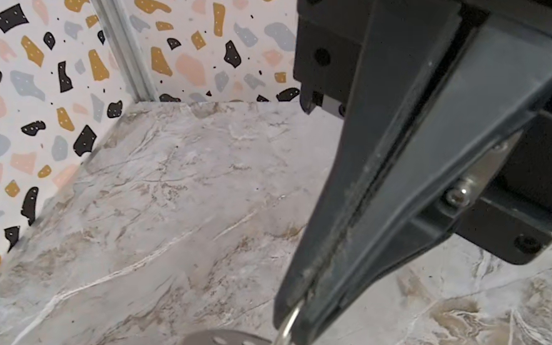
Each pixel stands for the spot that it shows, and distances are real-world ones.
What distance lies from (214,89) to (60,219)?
37.1 cm

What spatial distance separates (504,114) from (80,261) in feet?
1.750

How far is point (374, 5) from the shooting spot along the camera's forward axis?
0.369ft

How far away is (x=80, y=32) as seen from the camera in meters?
0.740

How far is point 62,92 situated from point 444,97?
2.343 feet

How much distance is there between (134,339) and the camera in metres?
0.419

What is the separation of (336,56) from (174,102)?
68.0 cm

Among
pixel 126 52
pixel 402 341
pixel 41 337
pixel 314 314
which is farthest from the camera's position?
pixel 126 52

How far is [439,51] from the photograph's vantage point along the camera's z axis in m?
0.106

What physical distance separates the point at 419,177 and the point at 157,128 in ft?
2.250

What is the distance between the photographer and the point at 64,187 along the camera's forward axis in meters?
0.664

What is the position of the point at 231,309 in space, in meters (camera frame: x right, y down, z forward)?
(-0.048, 0.138, 0.429)

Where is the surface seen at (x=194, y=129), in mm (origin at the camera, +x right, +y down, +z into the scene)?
(-136, -59, 711)

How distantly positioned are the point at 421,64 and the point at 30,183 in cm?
66.8

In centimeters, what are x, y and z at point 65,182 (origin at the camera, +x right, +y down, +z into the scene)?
(-35.0, 1.9, 69.2)

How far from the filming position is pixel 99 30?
779mm

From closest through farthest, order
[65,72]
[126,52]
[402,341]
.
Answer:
[402,341]
[65,72]
[126,52]

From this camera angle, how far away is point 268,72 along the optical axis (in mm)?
785

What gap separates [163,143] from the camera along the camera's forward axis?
0.696 meters

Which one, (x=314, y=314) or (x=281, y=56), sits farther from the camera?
(x=281, y=56)

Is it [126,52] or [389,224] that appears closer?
[389,224]

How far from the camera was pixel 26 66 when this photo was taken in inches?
25.17

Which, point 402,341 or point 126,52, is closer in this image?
point 402,341
